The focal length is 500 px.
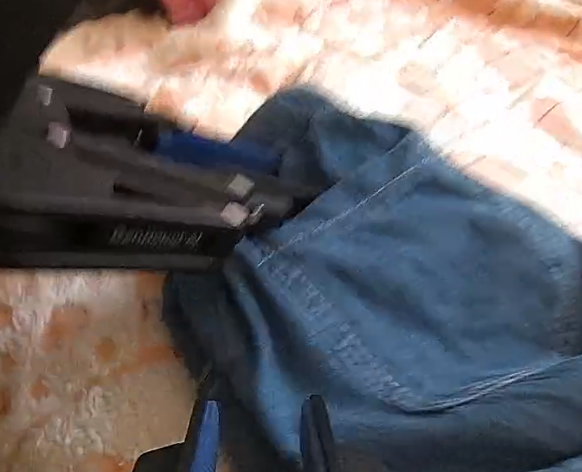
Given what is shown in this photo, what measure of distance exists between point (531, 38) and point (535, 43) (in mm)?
14

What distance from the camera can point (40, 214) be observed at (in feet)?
0.319

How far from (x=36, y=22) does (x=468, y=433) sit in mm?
155

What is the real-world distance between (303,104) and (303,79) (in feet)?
0.476

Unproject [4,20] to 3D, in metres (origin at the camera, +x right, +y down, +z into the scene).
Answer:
(-0.057, -0.046, 0.082)

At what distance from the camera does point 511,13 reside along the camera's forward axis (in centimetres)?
46.7

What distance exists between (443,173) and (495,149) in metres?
0.125

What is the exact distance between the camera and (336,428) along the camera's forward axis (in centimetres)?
14.1

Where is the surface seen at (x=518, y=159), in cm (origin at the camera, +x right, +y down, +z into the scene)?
(14.7, -5.2, 29.6)

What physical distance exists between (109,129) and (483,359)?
0.161 m

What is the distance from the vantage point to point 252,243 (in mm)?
181

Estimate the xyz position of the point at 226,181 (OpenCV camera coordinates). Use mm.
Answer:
(-21, -18, 163)

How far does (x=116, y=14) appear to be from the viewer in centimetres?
49.7

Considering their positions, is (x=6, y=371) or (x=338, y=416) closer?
(x=338, y=416)

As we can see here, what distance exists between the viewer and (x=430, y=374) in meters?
0.157

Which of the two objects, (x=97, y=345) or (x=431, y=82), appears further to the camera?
(x=431, y=82)

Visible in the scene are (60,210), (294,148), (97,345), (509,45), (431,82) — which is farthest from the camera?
(509,45)

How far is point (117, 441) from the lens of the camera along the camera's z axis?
154mm

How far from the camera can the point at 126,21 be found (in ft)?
1.550

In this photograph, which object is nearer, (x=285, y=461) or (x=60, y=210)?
(x=60, y=210)

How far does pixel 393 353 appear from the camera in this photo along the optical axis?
162 mm

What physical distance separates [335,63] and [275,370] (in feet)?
0.968

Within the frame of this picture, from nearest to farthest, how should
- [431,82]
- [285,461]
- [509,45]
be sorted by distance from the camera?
1. [285,461]
2. [431,82]
3. [509,45]
